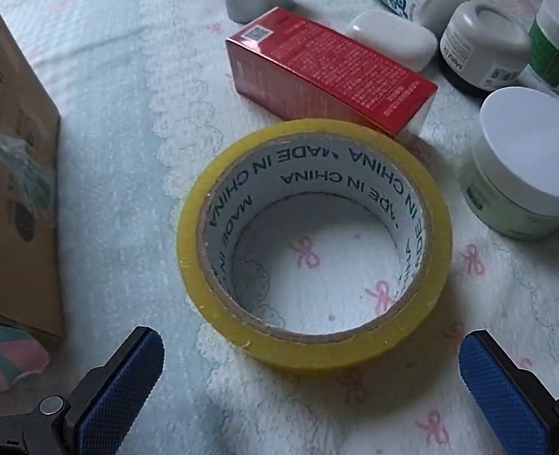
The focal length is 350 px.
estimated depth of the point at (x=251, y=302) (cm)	12.9
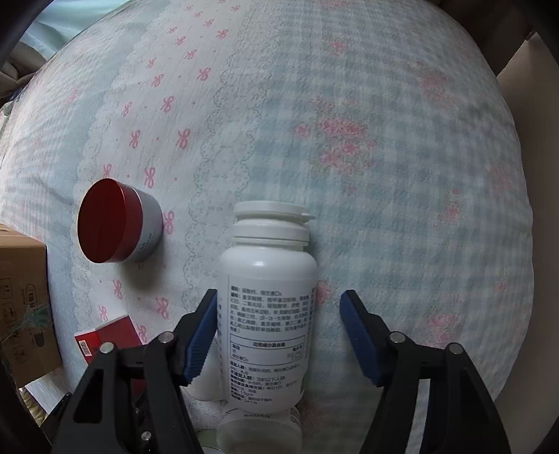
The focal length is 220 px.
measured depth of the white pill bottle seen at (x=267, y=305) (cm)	8.4
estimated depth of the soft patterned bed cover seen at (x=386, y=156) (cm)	12.3
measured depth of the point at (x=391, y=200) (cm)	12.1
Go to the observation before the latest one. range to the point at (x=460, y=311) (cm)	11.6
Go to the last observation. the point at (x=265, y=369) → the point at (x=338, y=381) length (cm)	7.2
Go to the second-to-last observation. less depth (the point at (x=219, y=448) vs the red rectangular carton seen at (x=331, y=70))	point at (x=219, y=448)
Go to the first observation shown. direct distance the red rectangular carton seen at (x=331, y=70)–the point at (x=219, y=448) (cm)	15.3
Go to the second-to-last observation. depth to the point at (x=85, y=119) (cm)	17.8
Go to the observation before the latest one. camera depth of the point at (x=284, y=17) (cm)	15.4
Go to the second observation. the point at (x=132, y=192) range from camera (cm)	10.6
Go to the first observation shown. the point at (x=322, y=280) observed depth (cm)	12.8
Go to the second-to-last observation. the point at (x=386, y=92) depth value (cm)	13.1
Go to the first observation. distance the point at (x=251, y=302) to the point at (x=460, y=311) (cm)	7.9
